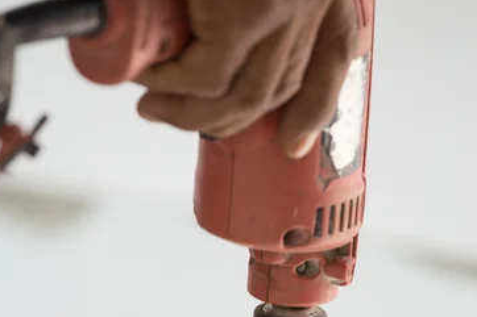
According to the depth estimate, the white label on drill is seven hundred eighty-one millimetres from the camera.
